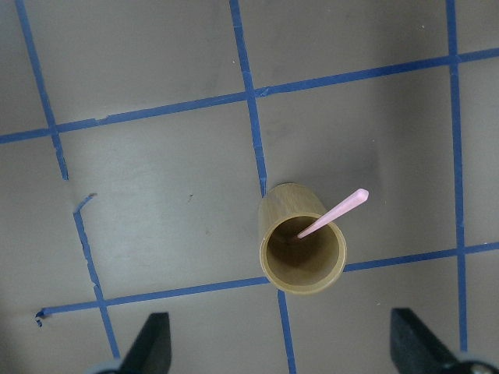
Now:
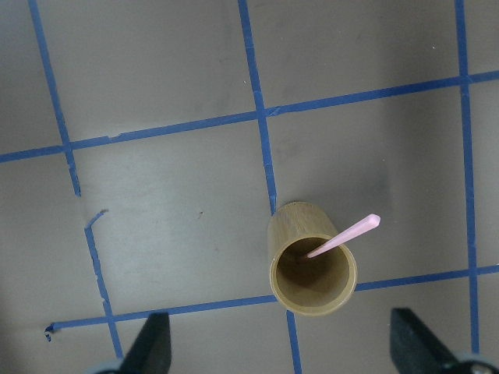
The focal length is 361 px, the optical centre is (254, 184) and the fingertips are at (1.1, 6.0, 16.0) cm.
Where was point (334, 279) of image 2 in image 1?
[323, 258]
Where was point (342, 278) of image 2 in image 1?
[332, 257]
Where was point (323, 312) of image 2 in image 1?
[314, 290]
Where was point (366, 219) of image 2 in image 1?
[355, 194]
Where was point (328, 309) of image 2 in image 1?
[318, 287]
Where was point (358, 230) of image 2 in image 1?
[346, 206]
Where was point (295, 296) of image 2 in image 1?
[285, 276]
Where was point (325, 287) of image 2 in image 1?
[315, 267]
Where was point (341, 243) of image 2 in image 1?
[330, 221]
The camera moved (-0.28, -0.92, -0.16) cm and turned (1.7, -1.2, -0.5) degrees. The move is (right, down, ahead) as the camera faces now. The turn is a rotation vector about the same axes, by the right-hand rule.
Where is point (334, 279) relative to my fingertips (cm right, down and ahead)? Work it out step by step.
In image 1: (323, 258)
Lens distortion: small
Without the rotation = (323, 258) rotated by (-1.7, 1.2, 0.5) degrees = (331, 270)
Shift in y = 270 - 279 = -9 px, too small to triangulate
Depth: about 37.8 cm
Right of the camera = (x - centre x) * depth / focal length = (334 - 254) * 37.8 / 361 = 8.4 cm
Down from the camera = (y - centre y) * depth / focal length = (279 - 184) * 37.8 / 361 = 9.9 cm
Offset = (right, down, depth) - fingertips = (8.4, 9.9, 37.8) - (1.1, 6.0, 16.0) = (7.3, 3.9, 21.8) cm
Is that point where the fingertips would close? no
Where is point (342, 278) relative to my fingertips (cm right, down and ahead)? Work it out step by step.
In image 1: (332, 257)
Lens distortion: small
Without the rotation = (332, 257) rotated by (-1.7, 1.2, 0.5) degrees = (340, 269)
Shift in y = 269 - 278 = -9 px, too small to triangulate
Depth: about 36.0 cm
Right of the camera = (x - centre x) * depth / focal length = (342 - 254) * 36.0 / 361 = 8.8 cm
Down from the camera = (y - centre y) * depth / focal length = (278 - 184) * 36.0 / 361 = 9.4 cm
Offset = (right, down, depth) - fingertips = (8.8, 9.4, 36.0) - (1.1, 6.0, 16.0) = (7.7, 3.4, 20.0) cm
Is that point where the fingertips would close? no
